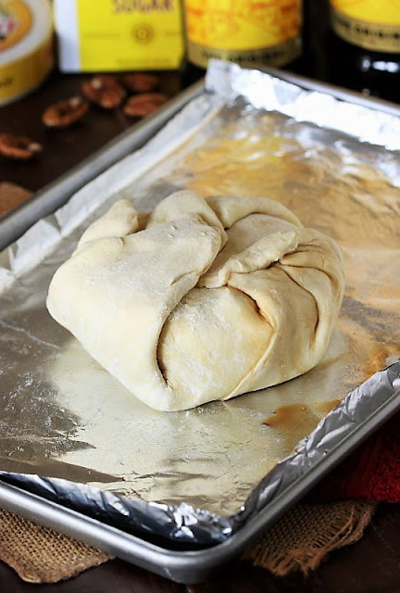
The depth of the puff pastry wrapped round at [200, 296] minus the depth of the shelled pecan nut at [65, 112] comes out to -30.3 centimeters.
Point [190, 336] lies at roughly 67.5 centimeters from the camera.
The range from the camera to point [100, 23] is 103.2 centimeters.
